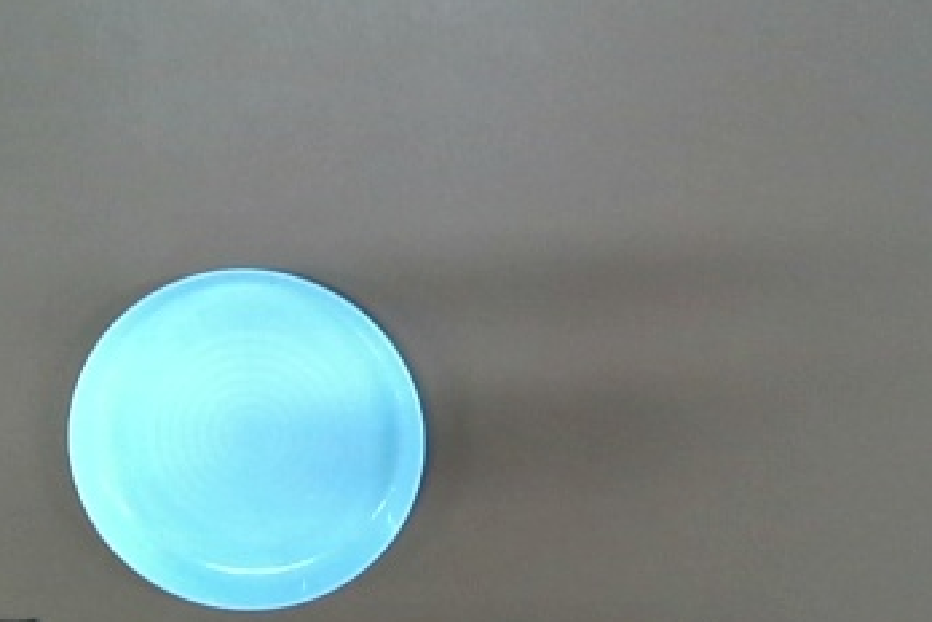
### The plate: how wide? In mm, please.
188 millimetres

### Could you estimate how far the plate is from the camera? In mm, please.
552 millimetres

